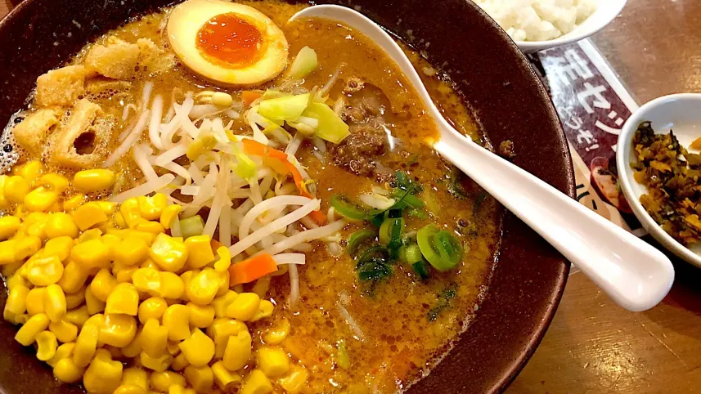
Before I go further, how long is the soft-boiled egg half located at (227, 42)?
5.0 cm
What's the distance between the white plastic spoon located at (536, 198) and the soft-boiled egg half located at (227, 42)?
13.2 cm
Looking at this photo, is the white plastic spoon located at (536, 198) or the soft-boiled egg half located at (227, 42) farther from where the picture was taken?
the soft-boiled egg half
